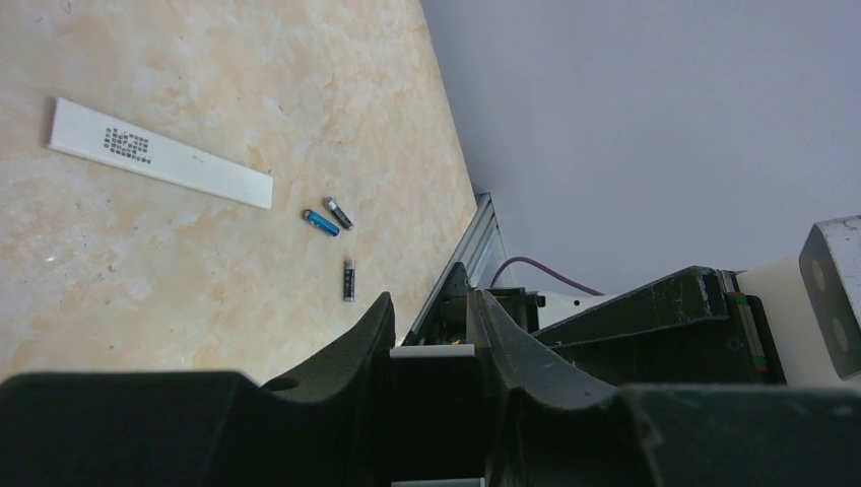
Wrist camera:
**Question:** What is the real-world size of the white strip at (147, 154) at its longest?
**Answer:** ~14.6 cm

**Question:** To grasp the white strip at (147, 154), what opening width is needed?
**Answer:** ~2.8 cm

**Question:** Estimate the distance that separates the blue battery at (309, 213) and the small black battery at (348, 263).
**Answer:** ~7.7 cm

